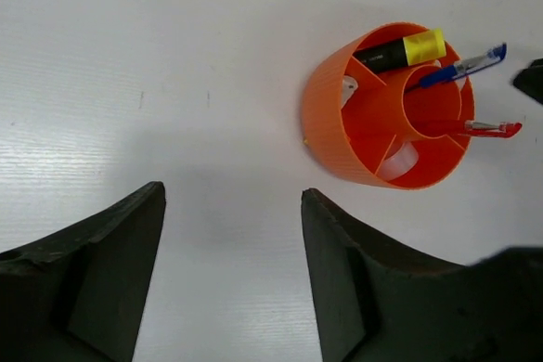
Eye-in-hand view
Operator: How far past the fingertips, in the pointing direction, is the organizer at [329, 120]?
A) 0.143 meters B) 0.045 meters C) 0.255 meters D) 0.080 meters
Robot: A
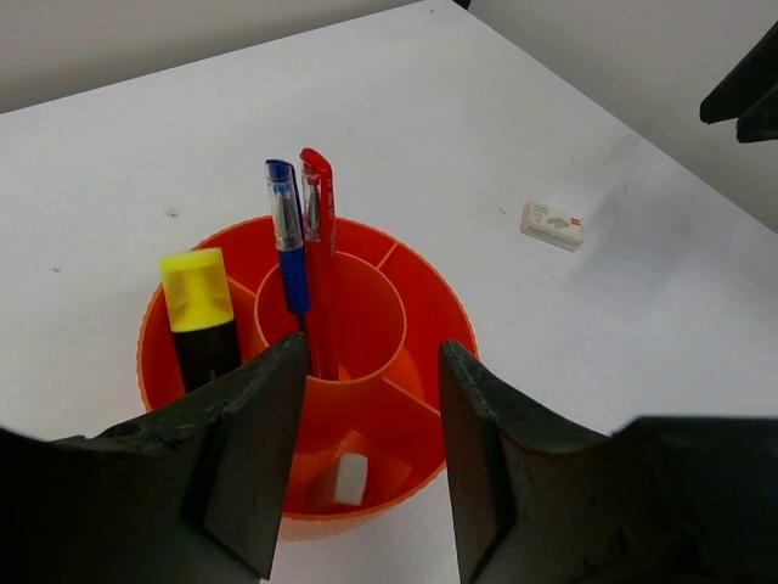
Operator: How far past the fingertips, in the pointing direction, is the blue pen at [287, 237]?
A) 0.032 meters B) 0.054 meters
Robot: B
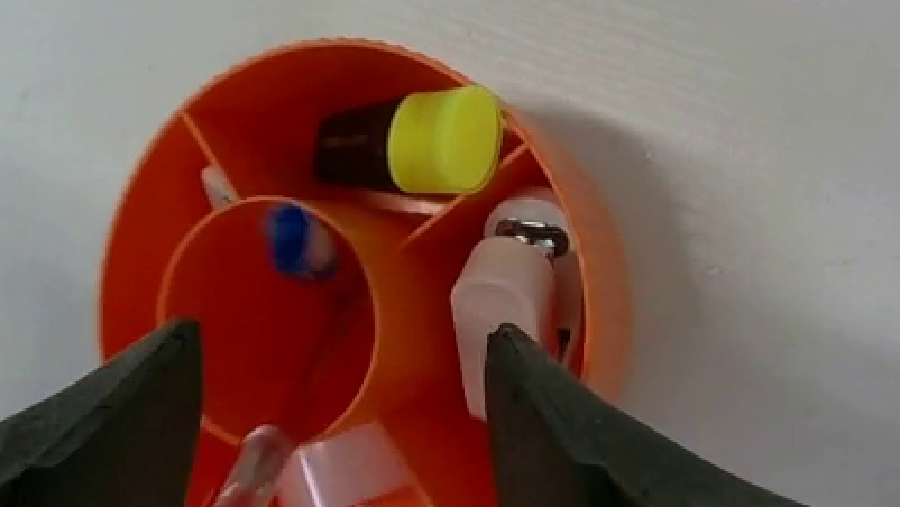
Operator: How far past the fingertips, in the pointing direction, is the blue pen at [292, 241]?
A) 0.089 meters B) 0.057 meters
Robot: B
